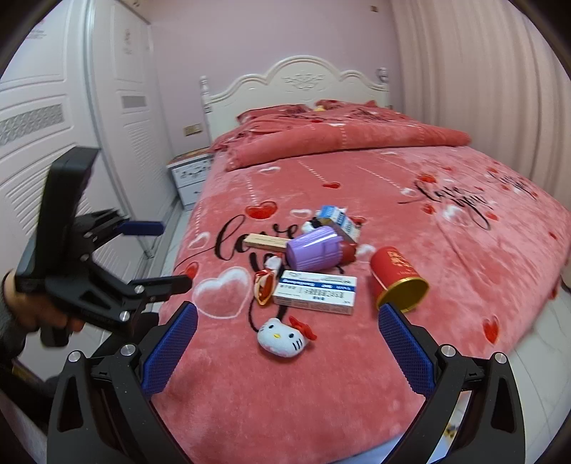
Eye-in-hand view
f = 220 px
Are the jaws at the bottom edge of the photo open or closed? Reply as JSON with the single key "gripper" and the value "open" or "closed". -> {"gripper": "open"}
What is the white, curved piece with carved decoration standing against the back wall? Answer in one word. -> Headboard
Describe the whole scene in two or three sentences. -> A bedroom has a large bed with a red patterned cover, and a group of small items, including boxes and cylindrical objects, lies on top of it. Black gripper jaws with blue inner pads reach in from the bottom, and a hand holds another black device at the left. White closet doors, a small nightstand and pale curtains surround the bed.
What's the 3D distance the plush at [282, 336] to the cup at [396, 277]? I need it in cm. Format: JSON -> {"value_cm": 15.0}
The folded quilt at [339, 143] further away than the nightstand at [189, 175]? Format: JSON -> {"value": false}
